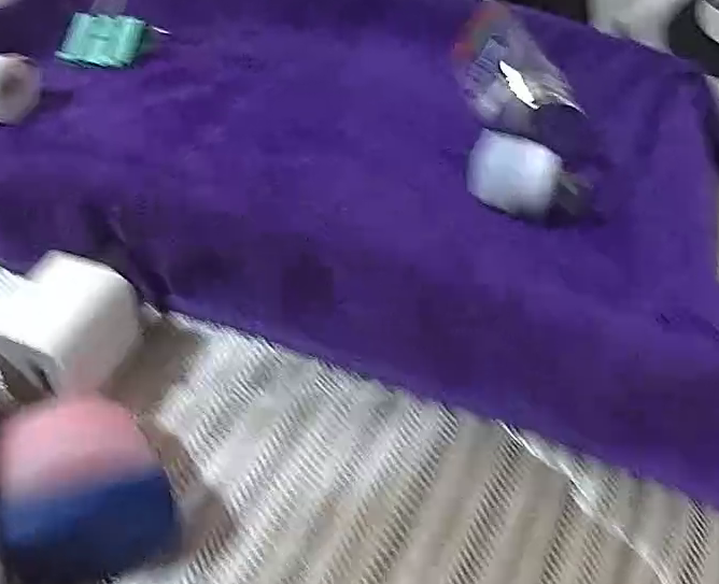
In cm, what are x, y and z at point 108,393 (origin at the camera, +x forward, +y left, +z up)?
(15.1, 6.1, -2.3)

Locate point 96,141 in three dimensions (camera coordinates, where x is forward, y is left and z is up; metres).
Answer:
(0.234, 0.097, 0.061)

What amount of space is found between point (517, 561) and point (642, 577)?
29mm

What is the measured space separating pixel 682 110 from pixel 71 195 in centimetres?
21.1

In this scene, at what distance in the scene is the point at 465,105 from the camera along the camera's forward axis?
26.3 centimetres

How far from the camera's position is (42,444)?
11.8cm

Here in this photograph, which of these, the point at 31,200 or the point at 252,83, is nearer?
the point at 31,200

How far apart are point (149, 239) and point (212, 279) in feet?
0.062

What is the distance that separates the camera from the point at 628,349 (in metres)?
0.122

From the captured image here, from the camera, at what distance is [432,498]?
13.5 centimetres

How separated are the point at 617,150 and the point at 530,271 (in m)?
0.095

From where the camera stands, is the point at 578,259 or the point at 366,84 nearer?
the point at 578,259

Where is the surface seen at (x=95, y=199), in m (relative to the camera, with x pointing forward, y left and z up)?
(0.155, 0.064, 0.025)

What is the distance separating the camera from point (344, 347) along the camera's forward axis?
15.4 cm

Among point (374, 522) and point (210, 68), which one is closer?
point (374, 522)

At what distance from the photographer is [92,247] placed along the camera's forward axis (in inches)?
6.47

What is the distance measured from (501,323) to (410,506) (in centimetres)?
4.3

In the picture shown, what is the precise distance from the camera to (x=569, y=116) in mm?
217

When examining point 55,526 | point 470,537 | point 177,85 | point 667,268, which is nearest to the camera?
point 55,526

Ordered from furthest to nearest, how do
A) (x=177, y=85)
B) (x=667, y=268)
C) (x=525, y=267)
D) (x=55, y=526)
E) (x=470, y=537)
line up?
1. (x=177, y=85)
2. (x=525, y=267)
3. (x=667, y=268)
4. (x=470, y=537)
5. (x=55, y=526)

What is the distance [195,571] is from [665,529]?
0.103 meters

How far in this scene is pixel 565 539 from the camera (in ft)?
0.424

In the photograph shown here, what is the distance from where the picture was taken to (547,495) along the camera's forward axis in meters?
0.137
